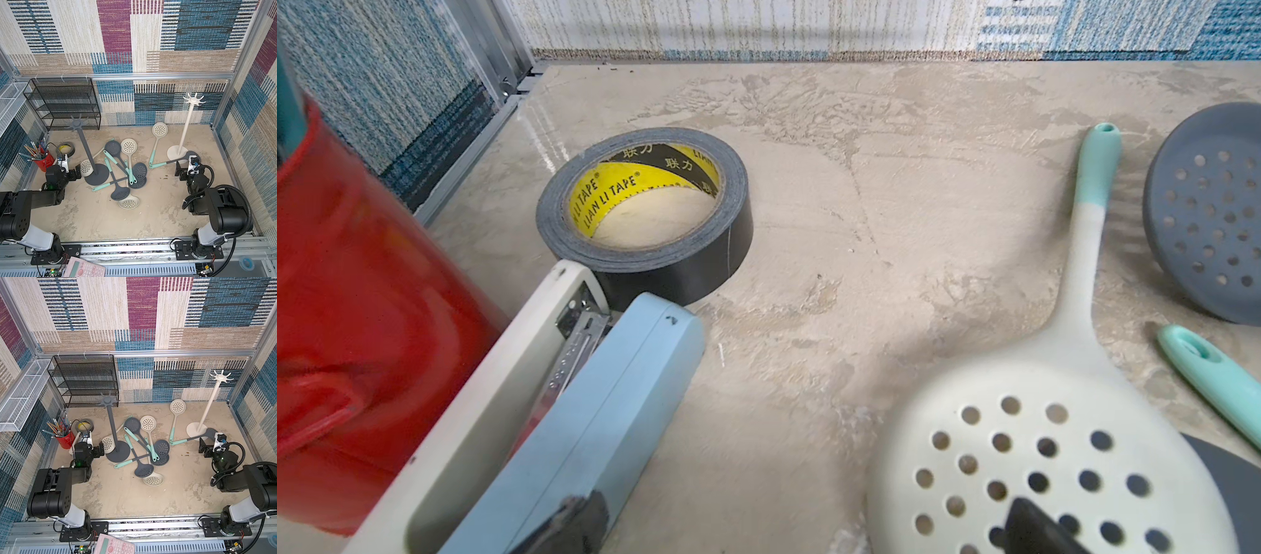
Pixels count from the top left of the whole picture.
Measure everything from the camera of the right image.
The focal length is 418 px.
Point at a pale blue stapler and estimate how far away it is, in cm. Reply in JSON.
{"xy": [585, 421], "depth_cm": 13.6}
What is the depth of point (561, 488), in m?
0.123
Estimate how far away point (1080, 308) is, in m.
0.160
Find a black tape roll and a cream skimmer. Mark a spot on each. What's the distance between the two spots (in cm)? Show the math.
Black tape roll: at (645, 207), depth ≈ 24.5 cm
Cream skimmer: at (1031, 472), depth ≈ 12.4 cm
Gap in the image plane ≈ 18.5 cm
Depth gap = 24.5 - 12.4 = 12.1 cm
Straight-line distance = sqrt(gap in the image plane^2 + depth gap^2) = sqrt(18.5^2 + 12.1^2) = 22.1 cm
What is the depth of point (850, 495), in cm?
15.4
